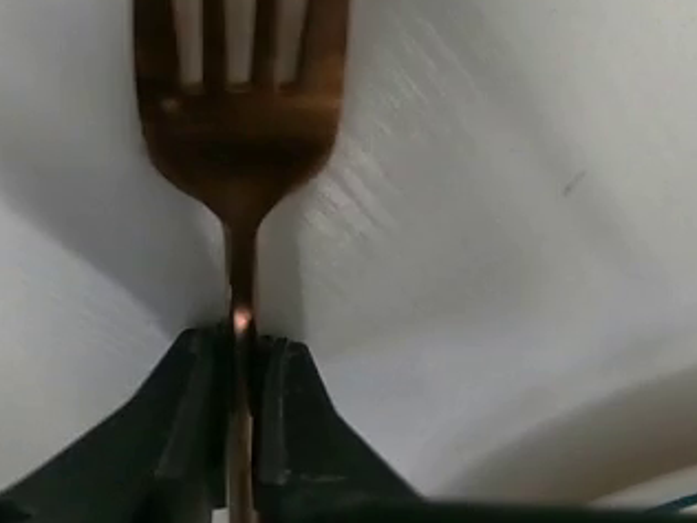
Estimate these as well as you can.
the spot at pixel (488, 98) camera range (m): 0.12
the copper fork near (241, 135) distance from lens (m): 0.11
the spot at pixel (89, 310) or the spot at pixel (192, 424) farther away: spot at pixel (89, 310)
